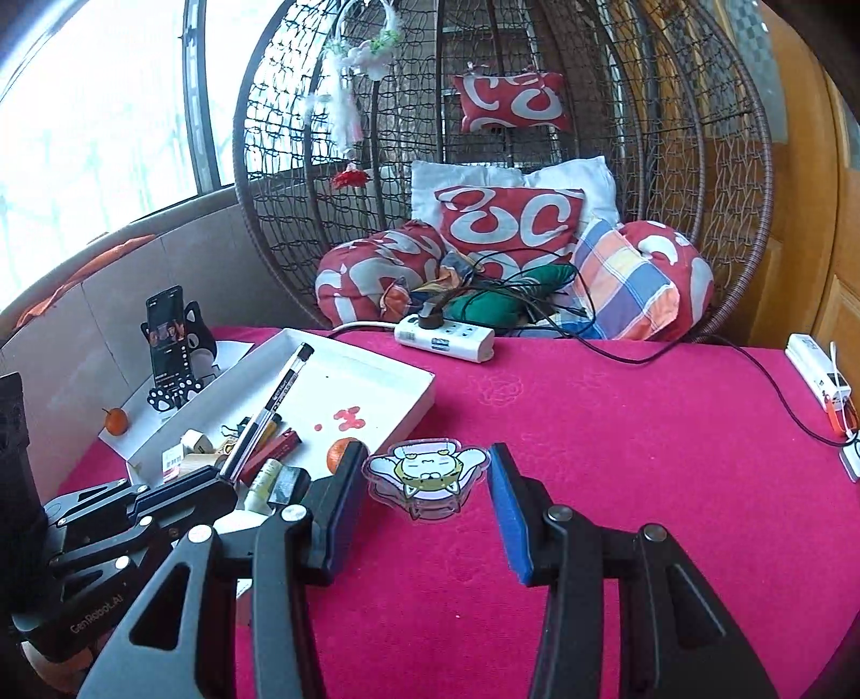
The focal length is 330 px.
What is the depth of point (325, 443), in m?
0.32
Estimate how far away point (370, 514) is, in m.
0.26
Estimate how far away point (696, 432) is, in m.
0.26
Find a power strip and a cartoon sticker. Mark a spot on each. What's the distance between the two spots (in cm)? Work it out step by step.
Power strip: at (461, 341), depth ≈ 40.2 cm
Cartoon sticker: at (428, 479), depth ≈ 10.8 cm
Difference in the image plane ≈ 7.9 cm
Depth difference = 40.2 - 10.8 = 29.4 cm
Total distance = √(difference in the image plane² + depth difference²) = √(7.9² + 29.4²) = 30.4 cm
